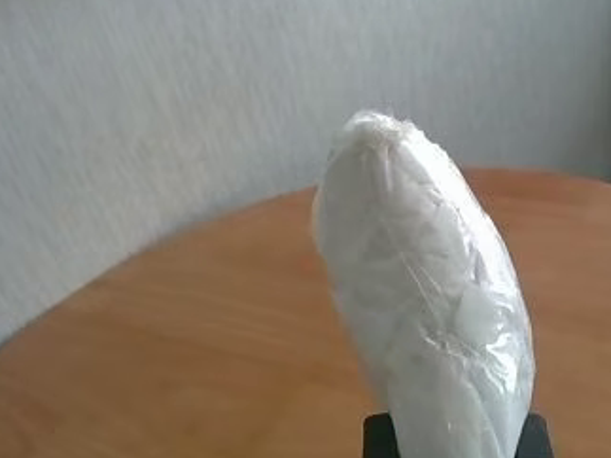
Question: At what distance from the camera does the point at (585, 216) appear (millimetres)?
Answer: 491 mm

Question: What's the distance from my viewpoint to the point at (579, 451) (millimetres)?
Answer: 350 mm

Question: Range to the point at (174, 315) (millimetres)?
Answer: 544 mm

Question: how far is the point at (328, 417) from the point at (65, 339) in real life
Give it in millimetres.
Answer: 230 mm

